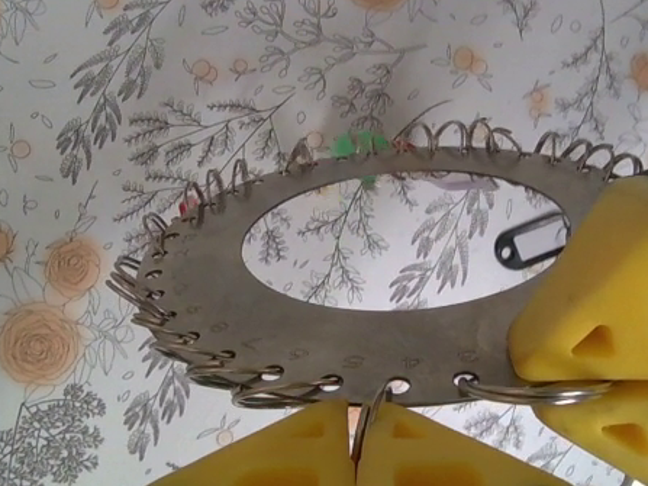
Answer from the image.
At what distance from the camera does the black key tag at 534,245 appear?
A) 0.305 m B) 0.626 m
A
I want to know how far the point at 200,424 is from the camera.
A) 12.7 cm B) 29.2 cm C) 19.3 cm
B
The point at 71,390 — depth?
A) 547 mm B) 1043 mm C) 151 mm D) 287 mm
D
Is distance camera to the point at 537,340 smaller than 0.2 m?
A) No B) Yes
B
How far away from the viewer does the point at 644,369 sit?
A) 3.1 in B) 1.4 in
A
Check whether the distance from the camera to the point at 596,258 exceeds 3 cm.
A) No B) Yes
B
